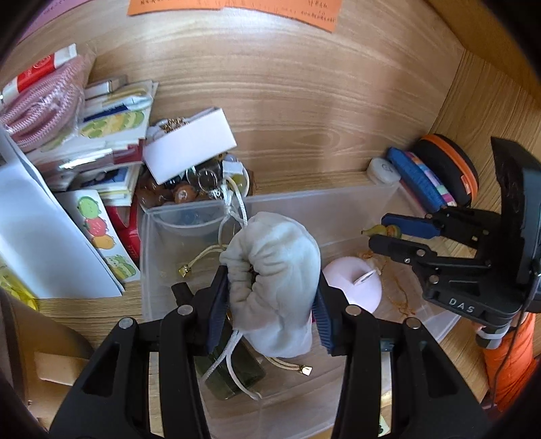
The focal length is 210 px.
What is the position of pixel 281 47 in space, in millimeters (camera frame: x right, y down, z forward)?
(11, -173, 157)

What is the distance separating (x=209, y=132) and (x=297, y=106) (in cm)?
13.2

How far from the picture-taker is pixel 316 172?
1.033 ft

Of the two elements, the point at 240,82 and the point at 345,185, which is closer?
the point at 240,82

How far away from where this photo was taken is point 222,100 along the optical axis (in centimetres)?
18.6

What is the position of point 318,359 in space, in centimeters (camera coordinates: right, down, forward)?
(4.2, 12.3, 14.8)

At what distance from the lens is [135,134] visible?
0.089 metres

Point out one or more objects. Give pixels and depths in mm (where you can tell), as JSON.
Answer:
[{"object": "white pouch", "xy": [274, 287], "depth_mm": 88}, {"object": "green bottle", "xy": [245, 367]}]

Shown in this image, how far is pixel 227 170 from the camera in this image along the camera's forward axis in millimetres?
191

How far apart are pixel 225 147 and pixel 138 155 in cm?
6.8

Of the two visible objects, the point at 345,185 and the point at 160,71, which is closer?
the point at 160,71

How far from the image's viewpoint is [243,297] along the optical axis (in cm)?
9.4

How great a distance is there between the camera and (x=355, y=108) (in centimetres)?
24.5

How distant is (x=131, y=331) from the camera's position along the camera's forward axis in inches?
2.28

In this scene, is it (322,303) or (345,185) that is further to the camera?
(345,185)

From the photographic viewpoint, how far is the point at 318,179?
311mm

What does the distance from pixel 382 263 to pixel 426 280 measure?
0.124m

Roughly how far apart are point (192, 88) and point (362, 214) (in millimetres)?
227
